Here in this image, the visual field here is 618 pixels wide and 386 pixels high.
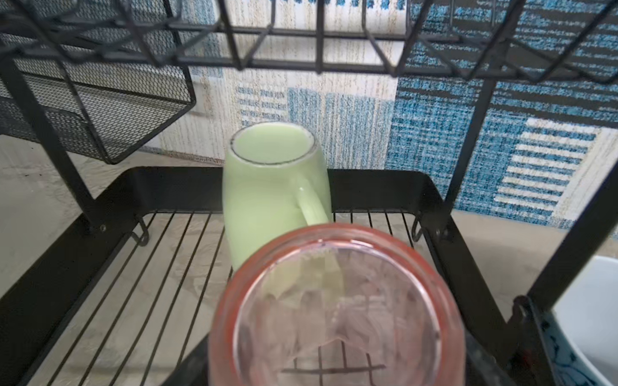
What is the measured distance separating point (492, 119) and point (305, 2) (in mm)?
231

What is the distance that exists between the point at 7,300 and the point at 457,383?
0.764 feet

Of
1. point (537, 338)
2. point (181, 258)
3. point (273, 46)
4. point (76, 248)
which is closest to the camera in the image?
point (537, 338)

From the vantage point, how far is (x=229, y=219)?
0.705ft

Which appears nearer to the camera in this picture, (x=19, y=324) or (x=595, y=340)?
(x=595, y=340)

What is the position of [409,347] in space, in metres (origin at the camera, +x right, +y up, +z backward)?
(0.028, -0.040, -0.079)

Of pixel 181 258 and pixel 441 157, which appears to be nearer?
pixel 181 258

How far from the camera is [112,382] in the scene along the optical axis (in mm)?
206

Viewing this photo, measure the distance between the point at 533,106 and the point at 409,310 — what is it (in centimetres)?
30.7

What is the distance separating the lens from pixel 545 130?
0.943 ft

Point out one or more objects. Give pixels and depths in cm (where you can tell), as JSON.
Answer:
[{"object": "inverted pale green mug", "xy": [266, 198], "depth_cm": 19.5}, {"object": "translucent pink tumbler", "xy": [334, 332]}]

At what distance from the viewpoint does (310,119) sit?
14.33 inches

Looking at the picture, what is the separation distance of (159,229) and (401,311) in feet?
0.930

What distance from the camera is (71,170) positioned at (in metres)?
0.210

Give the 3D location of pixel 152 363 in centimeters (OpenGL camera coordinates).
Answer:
(-10.9, -11.2, -21.7)

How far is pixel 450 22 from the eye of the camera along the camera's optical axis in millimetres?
261

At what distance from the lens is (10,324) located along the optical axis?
180 millimetres

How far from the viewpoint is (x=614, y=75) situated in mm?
234
